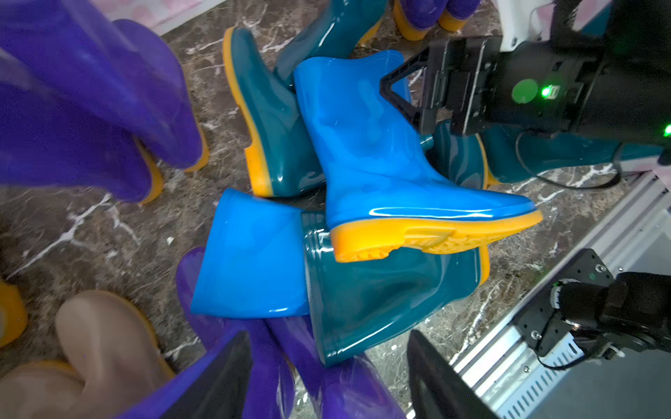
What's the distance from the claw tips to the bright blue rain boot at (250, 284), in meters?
Approx. 0.220 m
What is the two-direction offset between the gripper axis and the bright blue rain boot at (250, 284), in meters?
0.096 m left, then 0.121 m down
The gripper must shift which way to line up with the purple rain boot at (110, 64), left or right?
Left
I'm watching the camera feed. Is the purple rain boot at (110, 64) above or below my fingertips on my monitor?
Above
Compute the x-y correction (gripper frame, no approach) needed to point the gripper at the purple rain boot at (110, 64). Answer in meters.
0.164 m left, then 0.099 m up
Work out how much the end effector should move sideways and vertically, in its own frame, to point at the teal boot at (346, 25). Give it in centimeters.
2.7 cm right, then 15.9 cm up
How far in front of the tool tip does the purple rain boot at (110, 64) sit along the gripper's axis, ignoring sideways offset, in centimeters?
Approx. 14.2 cm
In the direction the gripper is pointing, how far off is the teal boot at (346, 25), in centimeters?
Approx. 36.3 cm
